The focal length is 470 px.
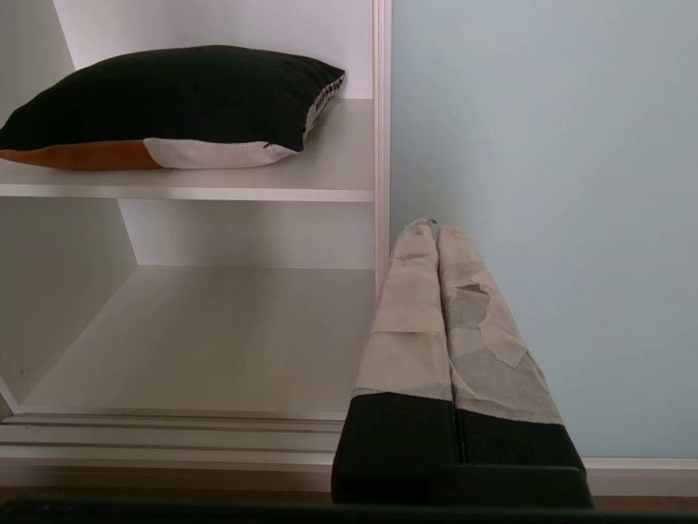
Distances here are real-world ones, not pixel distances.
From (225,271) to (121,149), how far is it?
0.537 metres

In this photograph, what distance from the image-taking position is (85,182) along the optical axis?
27.06 inches

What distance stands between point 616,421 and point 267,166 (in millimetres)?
775

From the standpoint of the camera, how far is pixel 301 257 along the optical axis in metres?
1.145

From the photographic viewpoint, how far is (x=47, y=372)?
99.8 centimetres

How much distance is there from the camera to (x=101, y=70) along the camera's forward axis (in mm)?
736

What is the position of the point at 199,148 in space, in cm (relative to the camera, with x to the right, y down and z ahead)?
(-20.1, -15.5, 65.8)

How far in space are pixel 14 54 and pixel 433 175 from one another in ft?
2.664

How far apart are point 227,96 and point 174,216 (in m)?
0.523

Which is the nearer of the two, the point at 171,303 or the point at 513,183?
the point at 513,183

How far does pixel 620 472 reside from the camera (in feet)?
2.859

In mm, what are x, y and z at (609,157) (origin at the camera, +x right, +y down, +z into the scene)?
(329, -132, 564)

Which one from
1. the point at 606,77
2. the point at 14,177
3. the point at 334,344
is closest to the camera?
the point at 606,77

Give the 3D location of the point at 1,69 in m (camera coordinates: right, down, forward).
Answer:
(-0.602, -0.334, 0.868)

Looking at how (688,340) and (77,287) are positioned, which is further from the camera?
(77,287)

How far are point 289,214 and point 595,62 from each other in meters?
0.703

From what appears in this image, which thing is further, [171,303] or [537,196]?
[171,303]

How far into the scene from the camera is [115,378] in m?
0.998

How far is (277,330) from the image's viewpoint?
40.96 inches

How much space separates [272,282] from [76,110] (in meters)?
0.557

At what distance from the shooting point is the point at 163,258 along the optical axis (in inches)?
48.40

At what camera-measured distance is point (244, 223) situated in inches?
43.50

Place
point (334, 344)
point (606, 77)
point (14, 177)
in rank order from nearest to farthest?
point (606, 77), point (14, 177), point (334, 344)
